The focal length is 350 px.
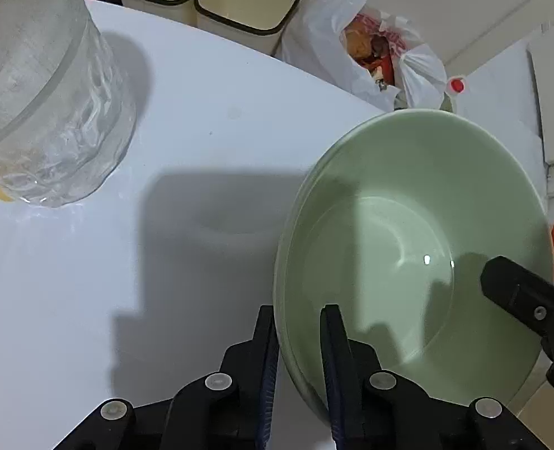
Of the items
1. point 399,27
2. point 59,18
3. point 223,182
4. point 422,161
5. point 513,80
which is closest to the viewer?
point 59,18

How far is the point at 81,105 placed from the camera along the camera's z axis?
0.11 meters

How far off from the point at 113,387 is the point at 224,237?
8.5 centimetres

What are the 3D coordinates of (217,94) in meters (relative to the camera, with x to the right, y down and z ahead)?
(-0.028, -0.061, 0.151)

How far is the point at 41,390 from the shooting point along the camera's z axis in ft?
0.39

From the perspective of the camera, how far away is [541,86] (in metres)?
1.15

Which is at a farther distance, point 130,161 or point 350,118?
point 350,118

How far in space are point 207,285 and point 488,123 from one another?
1.31 m

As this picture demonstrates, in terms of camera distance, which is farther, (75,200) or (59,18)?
(75,200)

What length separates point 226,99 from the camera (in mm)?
151

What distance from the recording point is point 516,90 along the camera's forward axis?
1156 mm

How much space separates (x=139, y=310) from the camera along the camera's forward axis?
0.13 meters

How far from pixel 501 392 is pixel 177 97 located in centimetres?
18.6

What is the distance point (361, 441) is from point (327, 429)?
9.6cm

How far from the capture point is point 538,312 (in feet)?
0.30

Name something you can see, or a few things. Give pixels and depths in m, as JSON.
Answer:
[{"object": "white table", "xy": [75, 282], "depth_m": 0.130}]

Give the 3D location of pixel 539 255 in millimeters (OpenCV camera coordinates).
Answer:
(105, 12, 110)

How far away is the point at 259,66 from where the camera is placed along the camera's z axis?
0.16m
